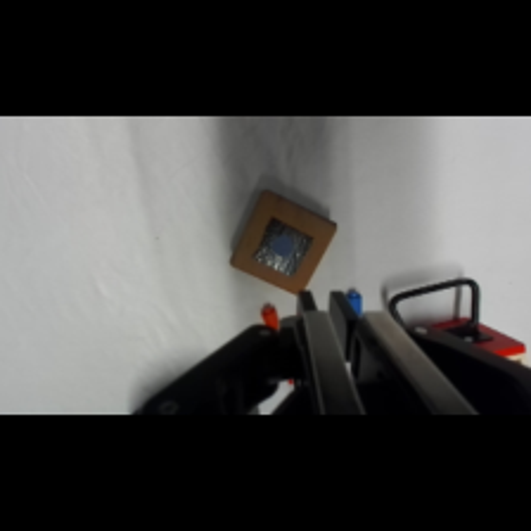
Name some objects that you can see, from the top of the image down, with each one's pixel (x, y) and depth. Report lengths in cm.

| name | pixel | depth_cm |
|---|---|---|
| brown square wooden block | [283, 245] | 31.4 |
| red block with black handle | [475, 333] | 33.1 |

